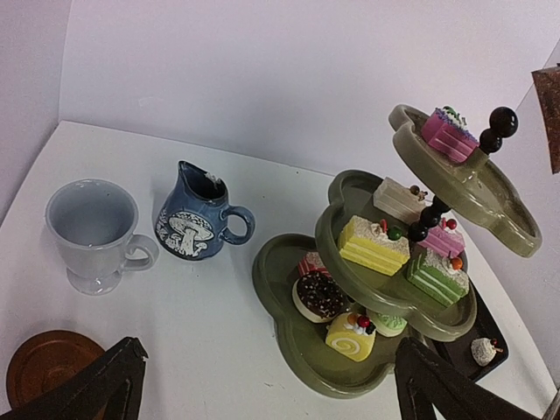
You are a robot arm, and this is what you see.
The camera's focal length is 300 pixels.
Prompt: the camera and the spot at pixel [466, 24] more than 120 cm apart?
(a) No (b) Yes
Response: (a)

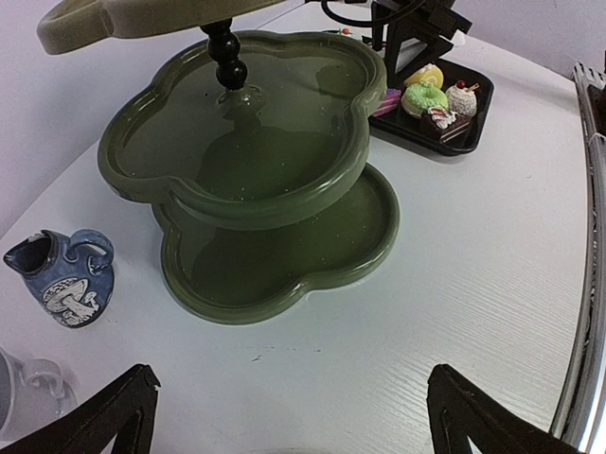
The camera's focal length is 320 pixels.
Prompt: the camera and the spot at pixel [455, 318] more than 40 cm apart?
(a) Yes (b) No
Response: (b)

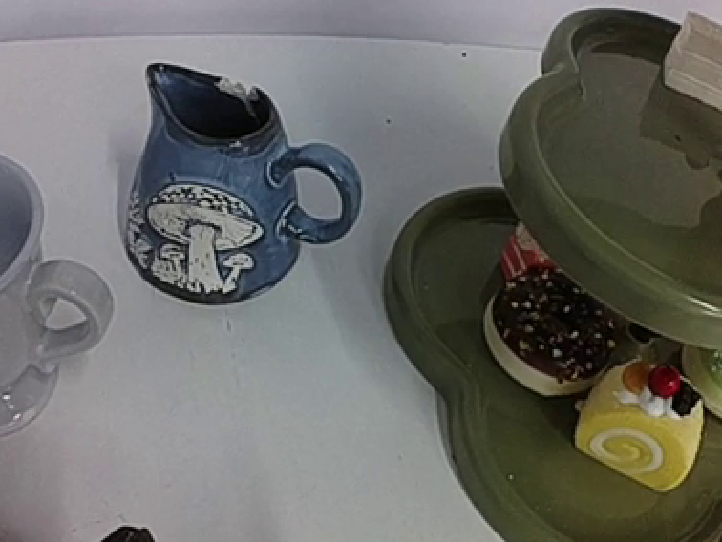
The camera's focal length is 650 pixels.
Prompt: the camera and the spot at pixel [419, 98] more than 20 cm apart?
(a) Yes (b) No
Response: (a)

